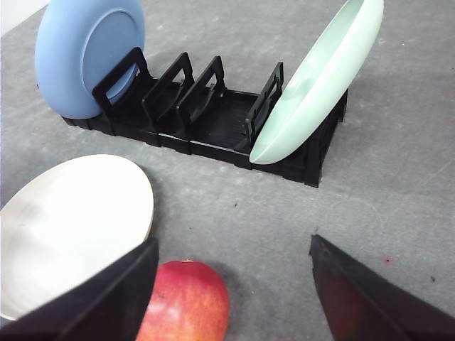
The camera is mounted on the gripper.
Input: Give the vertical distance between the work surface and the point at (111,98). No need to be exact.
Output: Around 4 cm.
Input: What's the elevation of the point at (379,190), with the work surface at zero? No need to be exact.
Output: Around 0 cm.
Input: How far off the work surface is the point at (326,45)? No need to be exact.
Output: Around 10 cm.
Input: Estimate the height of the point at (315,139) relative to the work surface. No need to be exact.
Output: Around 6 cm.
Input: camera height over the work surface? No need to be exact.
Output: Around 30 cm.
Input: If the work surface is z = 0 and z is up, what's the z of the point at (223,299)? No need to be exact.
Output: Around 5 cm.
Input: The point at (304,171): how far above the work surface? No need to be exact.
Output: Around 2 cm.
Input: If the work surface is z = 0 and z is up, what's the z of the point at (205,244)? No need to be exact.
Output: Around 0 cm.
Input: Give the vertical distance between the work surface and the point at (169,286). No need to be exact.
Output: Around 7 cm.
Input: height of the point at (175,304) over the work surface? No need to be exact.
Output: Around 7 cm.
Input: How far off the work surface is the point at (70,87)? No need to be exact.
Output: Around 10 cm.
